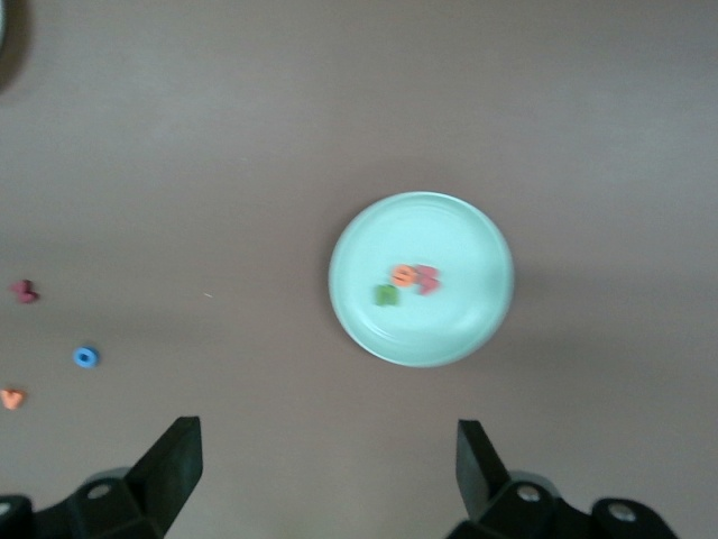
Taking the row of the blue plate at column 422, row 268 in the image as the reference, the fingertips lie below it.
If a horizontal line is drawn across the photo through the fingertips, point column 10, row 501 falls below it.
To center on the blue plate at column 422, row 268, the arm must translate right.
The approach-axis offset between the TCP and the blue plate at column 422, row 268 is 335 mm.
